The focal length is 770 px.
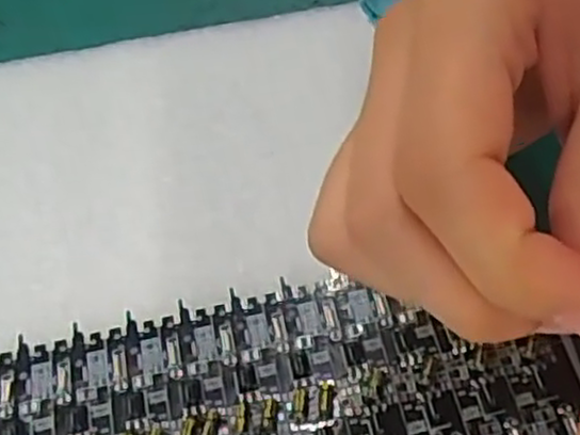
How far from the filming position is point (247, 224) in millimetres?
257

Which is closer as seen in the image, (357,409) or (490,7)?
(490,7)

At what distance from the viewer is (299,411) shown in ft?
0.719

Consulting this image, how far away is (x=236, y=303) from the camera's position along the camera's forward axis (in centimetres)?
23.9

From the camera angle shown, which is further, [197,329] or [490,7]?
[197,329]

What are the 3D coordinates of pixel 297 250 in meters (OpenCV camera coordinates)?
(0.003, 0.010, 0.248)

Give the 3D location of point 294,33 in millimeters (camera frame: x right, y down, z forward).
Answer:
(2, -73, 302)

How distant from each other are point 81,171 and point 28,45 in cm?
8.0

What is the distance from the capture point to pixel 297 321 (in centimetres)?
23.5

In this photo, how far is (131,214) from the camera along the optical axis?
0.262m

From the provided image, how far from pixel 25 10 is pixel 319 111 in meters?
0.140

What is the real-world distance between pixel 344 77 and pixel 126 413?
0.464ft

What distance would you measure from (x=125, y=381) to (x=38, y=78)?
0.428 feet

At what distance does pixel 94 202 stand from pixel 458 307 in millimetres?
164

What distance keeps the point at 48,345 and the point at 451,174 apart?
0.155m

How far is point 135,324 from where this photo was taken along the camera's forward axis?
23.8cm

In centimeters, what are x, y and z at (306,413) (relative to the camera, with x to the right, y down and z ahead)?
(0.5, 5.4, 21.9)

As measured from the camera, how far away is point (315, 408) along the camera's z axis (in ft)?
0.719

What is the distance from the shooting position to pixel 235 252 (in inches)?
9.87

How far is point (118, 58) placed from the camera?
11.83 inches
